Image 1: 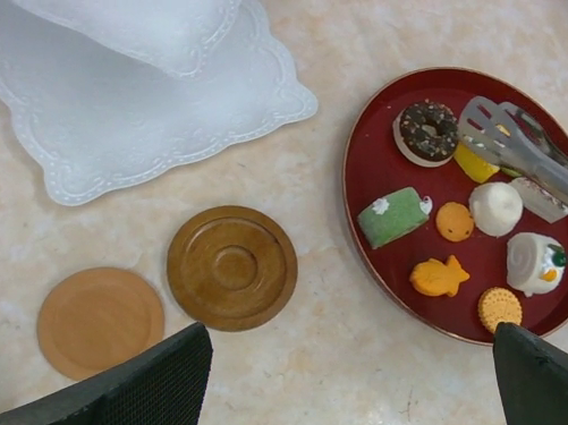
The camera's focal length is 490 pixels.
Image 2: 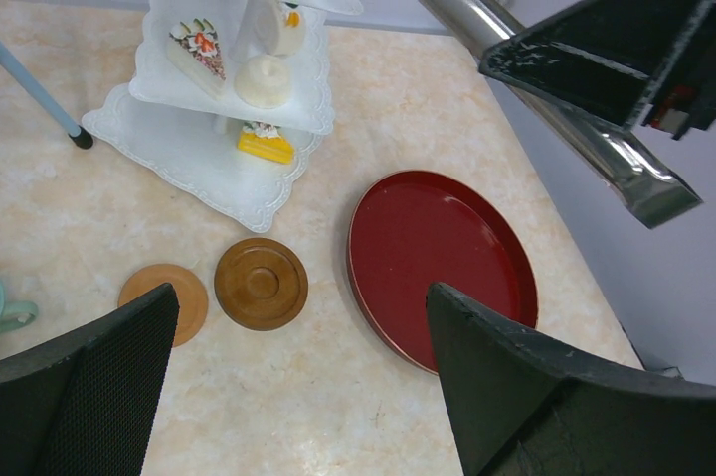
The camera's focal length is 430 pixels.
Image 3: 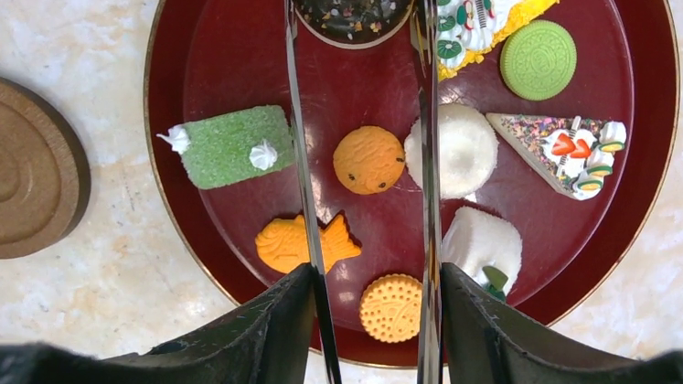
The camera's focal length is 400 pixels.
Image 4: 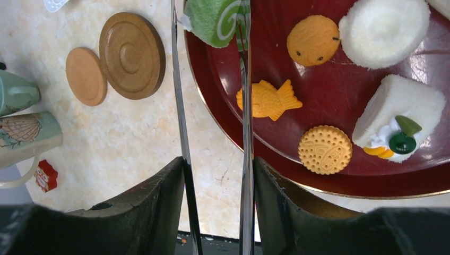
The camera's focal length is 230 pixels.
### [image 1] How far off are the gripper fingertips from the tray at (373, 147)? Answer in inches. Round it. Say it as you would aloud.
fifteen inches

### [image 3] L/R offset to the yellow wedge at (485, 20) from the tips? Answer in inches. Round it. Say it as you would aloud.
two inches right

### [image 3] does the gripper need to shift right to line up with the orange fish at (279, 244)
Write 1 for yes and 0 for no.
0

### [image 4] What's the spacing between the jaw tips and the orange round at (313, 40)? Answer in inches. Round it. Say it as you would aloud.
five inches

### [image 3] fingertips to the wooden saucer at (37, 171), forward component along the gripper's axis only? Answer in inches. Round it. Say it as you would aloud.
four inches

